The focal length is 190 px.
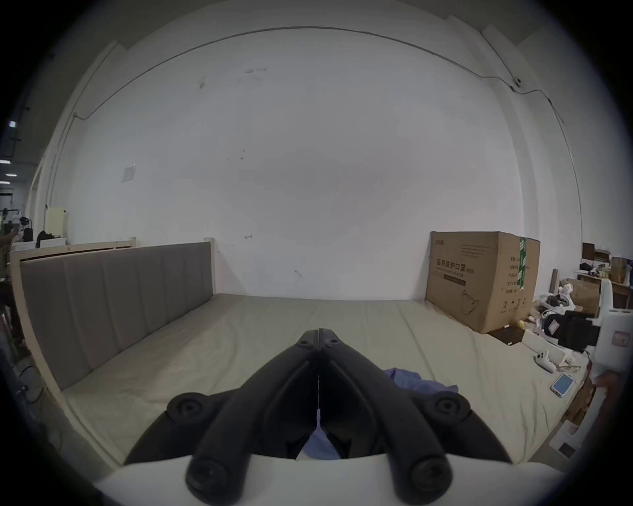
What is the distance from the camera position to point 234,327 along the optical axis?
732 mm

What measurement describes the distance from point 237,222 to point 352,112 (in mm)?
1148

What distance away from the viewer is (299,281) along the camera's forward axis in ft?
3.963

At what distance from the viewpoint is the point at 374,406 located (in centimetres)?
4.8

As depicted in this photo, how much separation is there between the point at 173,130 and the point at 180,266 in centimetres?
130.2

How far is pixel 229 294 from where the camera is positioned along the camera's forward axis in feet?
3.921

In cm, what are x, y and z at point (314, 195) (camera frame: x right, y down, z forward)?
(-1.6, -37.3, 116.1)

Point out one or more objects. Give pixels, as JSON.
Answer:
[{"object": "shirt", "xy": [415, 379]}]

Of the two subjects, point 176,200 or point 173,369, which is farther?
point 176,200

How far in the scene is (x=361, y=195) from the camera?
1.165m

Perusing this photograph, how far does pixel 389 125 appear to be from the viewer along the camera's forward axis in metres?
1.114

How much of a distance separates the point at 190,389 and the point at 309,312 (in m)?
0.713

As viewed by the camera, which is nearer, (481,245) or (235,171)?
(481,245)

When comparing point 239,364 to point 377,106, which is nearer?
point 239,364

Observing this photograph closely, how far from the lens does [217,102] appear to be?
1.073 m

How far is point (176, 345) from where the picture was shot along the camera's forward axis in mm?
517

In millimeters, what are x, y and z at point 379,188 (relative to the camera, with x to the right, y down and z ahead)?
(418, -436, 1162)

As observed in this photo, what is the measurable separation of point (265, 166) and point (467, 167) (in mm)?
1620
